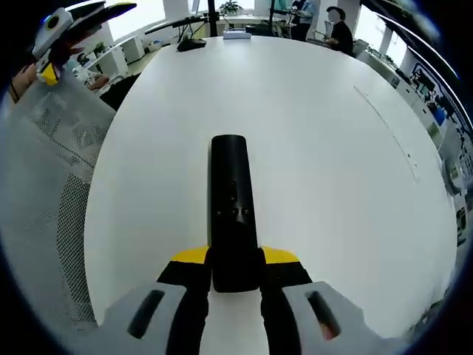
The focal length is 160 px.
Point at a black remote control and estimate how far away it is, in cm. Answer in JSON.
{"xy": [235, 253], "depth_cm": 10.9}
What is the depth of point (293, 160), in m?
0.17
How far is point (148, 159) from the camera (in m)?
0.17
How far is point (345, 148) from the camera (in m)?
0.18
